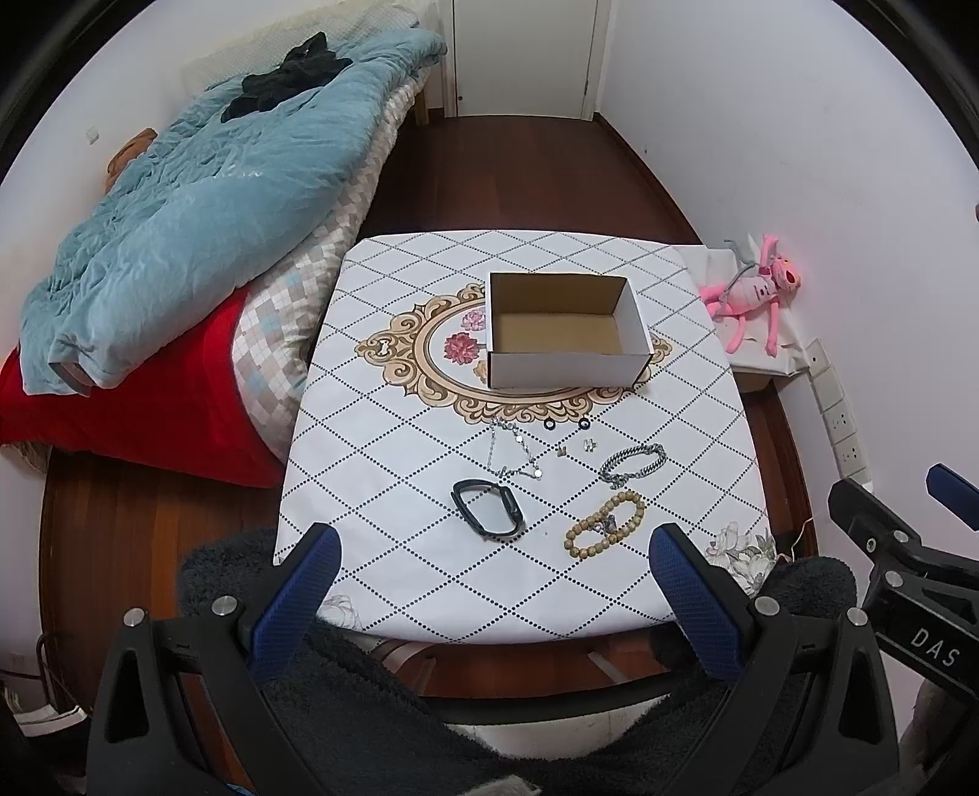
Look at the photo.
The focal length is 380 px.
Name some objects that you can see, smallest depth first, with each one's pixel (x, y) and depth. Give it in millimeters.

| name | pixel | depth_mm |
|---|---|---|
| wooden bead bracelet | [598, 521] | 366 |
| black fitness band | [512, 508] | 366 |
| silver chain bracelet | [616, 481] | 384 |
| bed | [219, 400] | 425 |
| white cardboard box | [552, 330] | 468 |
| pink plush toy | [776, 277] | 708 |

